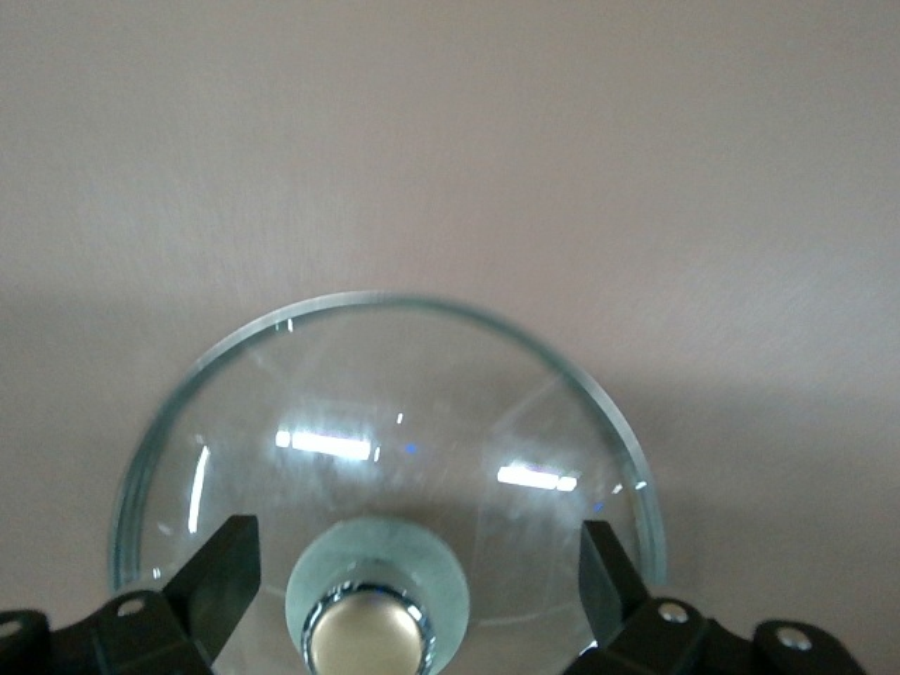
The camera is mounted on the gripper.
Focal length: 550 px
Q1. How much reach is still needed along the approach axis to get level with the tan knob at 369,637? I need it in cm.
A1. 0.8 cm.

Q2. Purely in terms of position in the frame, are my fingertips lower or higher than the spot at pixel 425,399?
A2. In the frame, the fingertips appear lower than the spot at pixel 425,399.

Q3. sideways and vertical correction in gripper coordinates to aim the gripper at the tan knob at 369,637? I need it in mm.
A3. The gripper should go 17 mm to the left and 34 mm down.

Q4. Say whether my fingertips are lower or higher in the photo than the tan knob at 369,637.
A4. In the photo, the fingertips appear higher than the tan knob at 369,637.

